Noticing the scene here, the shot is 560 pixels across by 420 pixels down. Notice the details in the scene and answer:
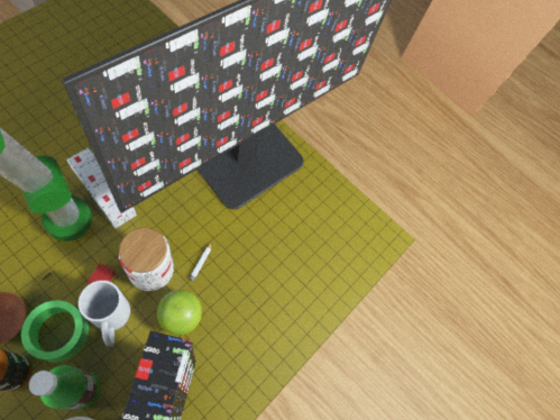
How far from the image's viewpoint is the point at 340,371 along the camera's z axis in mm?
1507

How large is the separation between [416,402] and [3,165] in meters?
1.366

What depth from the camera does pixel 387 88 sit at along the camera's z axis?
6.561 feet

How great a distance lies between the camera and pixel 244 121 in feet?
2.854

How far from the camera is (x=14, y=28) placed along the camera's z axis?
1110 millimetres

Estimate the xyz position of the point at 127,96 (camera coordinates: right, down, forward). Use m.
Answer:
(-0.198, -0.148, 0.590)

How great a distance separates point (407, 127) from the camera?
1.930 meters

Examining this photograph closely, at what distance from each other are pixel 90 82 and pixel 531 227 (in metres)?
1.785

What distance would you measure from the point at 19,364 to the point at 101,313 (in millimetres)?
153

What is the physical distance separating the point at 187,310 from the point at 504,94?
6.103 ft

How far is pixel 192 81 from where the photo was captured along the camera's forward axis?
2.154 feet

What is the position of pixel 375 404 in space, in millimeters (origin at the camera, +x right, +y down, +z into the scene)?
(300, 611, 1482)

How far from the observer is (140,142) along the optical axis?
0.697 meters

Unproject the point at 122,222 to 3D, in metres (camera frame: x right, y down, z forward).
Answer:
(-0.325, 0.026, 0.954)

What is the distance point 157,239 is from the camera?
81.6cm

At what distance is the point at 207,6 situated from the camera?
2.041 metres
